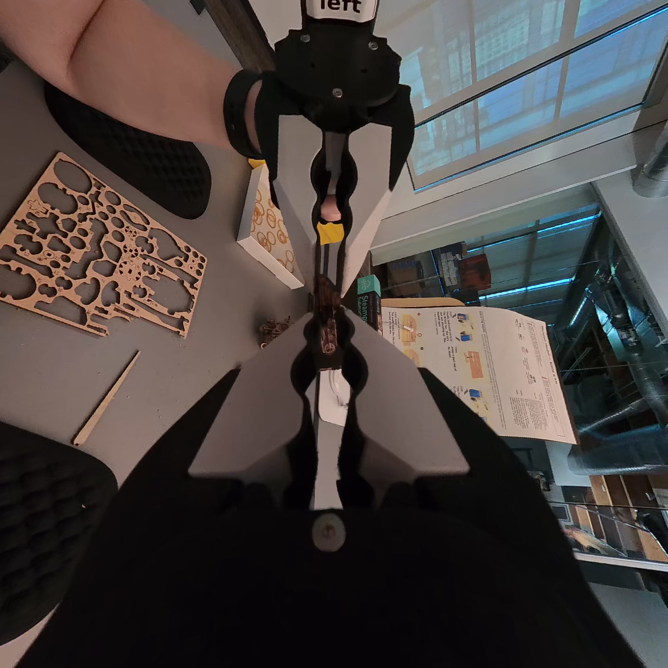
1. What's the distance to the spot at pixel (408, 229) from the camera position? Roughly is fine.
about 3.5 m
2. What's the z-distance of the spot at pixel (455, 7) from the camera? Roughly is fine.
about 2.1 m
3. Say how far the spot at pixel (67, 350) is from the spot at pixel (663, 418). Roughly is fine.
about 4.9 m
4. Based on this photo, what's the distance between the spot at pixel (618, 423) and the spot at pixel (408, 229)? Roughly is fine.
about 4.5 m
5. Which lies at a shorter distance from the camera: the spot at pixel (663, 418) or the spot at pixel (76, 131)?
the spot at pixel (76, 131)
6. camera to the spot at pixel (618, 423) distance pls
Roughly is fine.
about 4.4 m
7. What's the depth to the spot at pixel (99, 127)? Roughly is fine.
about 0.3 m
